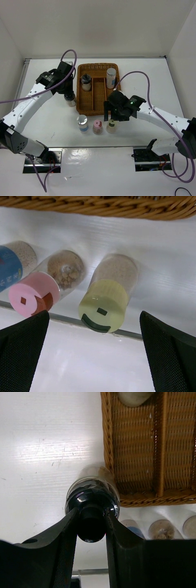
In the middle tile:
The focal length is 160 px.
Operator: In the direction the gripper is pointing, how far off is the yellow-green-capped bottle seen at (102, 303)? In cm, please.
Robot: 0.8
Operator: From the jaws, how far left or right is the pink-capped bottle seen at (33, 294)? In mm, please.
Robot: 64 left
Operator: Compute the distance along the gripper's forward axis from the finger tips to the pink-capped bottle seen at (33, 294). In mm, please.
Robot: 24
